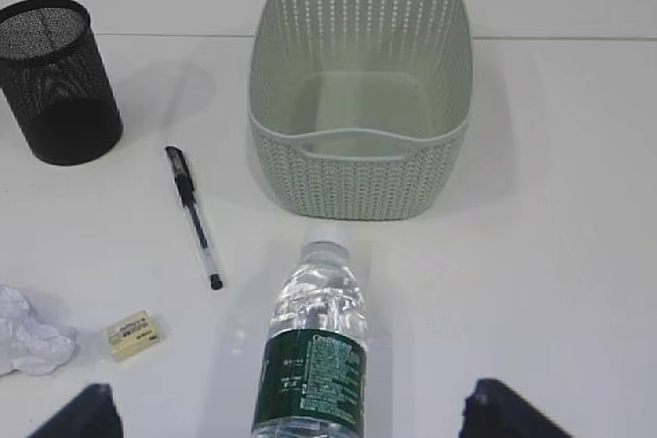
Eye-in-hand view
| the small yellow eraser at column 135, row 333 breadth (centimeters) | 3 |
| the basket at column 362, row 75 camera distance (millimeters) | 595 |
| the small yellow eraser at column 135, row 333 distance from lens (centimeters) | 43 |
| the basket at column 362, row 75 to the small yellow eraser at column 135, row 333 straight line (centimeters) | 32 |
